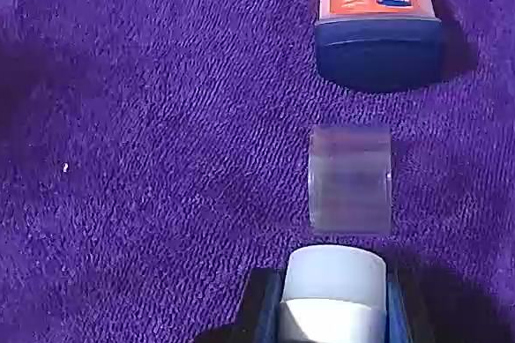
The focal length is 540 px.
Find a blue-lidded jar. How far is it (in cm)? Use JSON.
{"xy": [378, 39], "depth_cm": 14.4}
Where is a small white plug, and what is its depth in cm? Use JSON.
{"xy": [331, 306], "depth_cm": 10.4}
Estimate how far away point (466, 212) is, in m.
0.136
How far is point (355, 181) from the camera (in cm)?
11.5
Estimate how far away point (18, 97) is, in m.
0.158
